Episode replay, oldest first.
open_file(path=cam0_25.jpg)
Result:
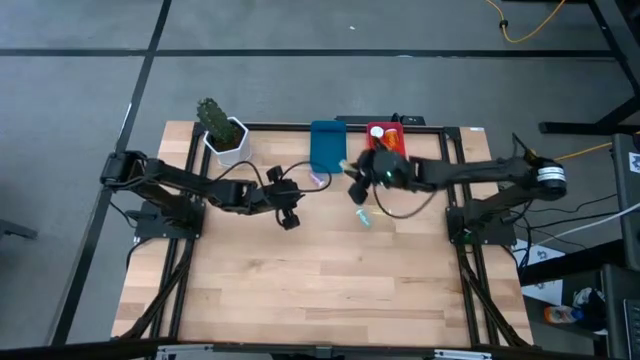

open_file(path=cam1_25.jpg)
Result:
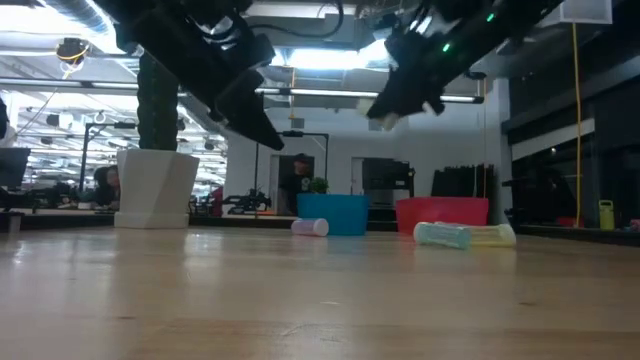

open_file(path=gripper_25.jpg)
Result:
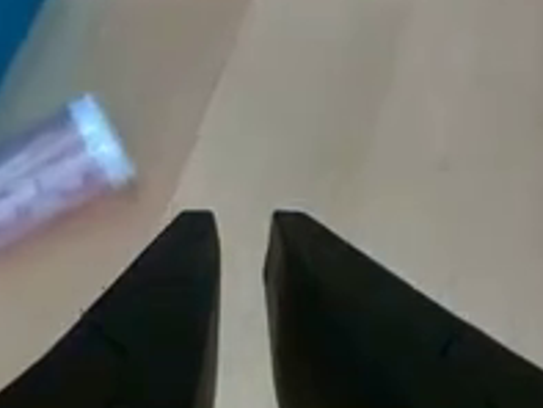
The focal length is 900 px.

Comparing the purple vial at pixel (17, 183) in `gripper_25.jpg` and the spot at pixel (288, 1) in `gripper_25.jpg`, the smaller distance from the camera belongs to the purple vial at pixel (17, 183) in `gripper_25.jpg`.
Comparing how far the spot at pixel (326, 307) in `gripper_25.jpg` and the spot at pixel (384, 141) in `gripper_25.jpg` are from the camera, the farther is the spot at pixel (384, 141) in `gripper_25.jpg`.
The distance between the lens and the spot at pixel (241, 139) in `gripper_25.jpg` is 25.6 centimetres.
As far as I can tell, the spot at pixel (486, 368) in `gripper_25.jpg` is 7.3 centimetres from the camera.
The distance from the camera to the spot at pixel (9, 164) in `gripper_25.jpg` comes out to 23.4 centimetres.
